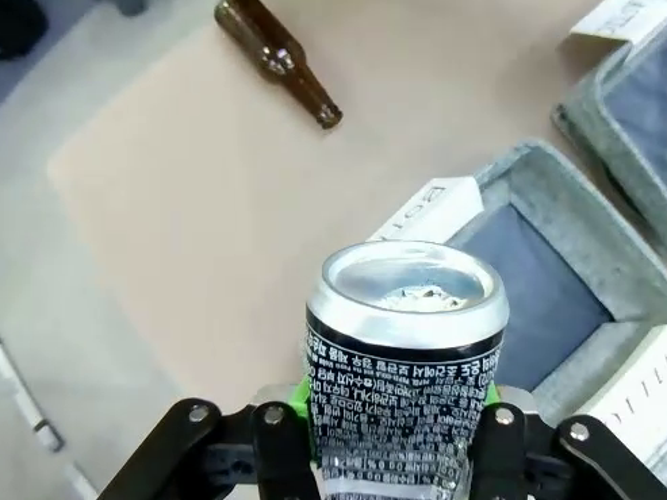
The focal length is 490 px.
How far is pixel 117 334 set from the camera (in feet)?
4.683

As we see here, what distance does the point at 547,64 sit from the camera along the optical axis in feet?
1.629

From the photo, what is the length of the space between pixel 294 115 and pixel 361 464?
0.454 m

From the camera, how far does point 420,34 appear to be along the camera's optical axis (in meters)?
0.513

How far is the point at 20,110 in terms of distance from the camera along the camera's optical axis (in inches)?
62.30

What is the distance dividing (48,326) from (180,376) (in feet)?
4.153

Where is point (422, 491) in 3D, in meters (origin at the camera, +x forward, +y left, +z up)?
(0.110, -0.021, -0.060)

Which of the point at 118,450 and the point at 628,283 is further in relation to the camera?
the point at 118,450

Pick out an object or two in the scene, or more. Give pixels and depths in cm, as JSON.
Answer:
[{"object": "dark can", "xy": [407, 383], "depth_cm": 9.9}, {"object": "BOTTLE basket", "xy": [581, 207], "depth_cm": 42.2}]

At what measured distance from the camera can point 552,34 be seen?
0.499 meters

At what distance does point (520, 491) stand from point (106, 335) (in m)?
1.564

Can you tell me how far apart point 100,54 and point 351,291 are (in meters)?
1.832

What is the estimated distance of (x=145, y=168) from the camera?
527 millimetres

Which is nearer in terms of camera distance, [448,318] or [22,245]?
[448,318]

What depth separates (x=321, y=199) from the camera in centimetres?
50.4

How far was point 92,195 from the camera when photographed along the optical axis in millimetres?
531

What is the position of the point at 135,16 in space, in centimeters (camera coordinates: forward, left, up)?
(156.1, 73.6, 84.4)

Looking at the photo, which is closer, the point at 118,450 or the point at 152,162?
the point at 152,162
